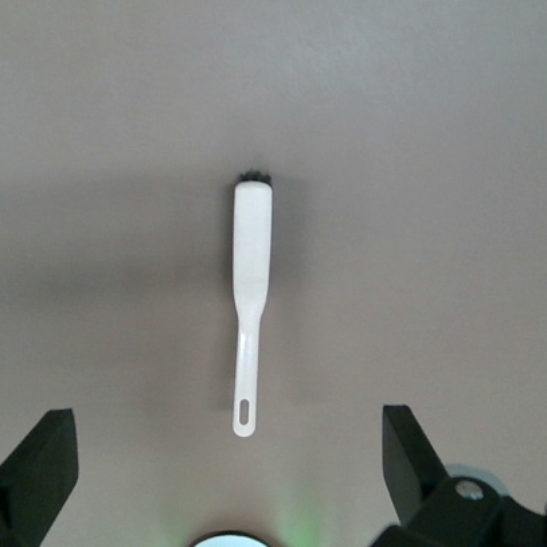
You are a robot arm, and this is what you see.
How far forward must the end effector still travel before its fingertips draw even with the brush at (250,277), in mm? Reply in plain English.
To be level with the brush at (250,277), the gripper must still advance 393 mm.

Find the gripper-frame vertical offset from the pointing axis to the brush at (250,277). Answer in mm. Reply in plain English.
The TCP, moving up or down in the end effector's frame to center on the brush at (250,277), needs to go 41 mm down.

